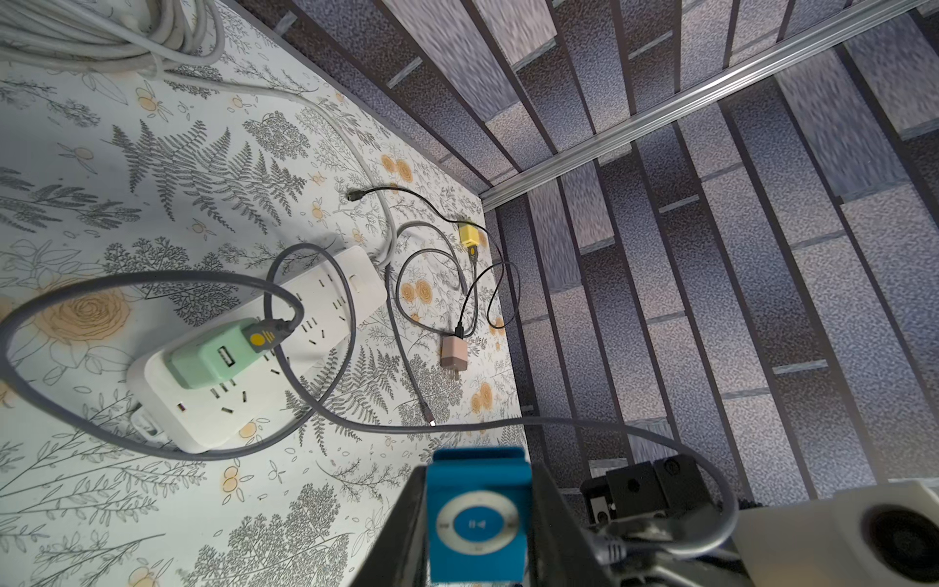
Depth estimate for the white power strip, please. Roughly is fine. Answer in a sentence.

It's 22 cm away.

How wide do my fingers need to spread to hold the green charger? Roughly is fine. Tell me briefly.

Around 3 cm, I'd say.

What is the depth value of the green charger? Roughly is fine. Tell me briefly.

Approximately 20 cm.

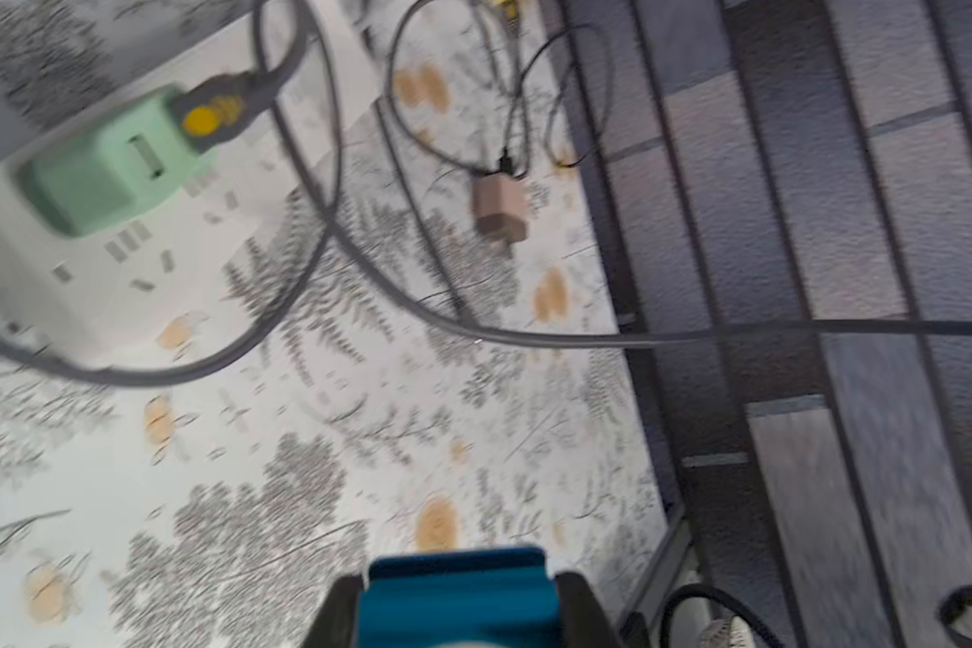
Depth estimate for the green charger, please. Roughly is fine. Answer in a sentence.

It's 18 cm away.

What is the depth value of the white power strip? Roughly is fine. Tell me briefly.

Approximately 21 cm.

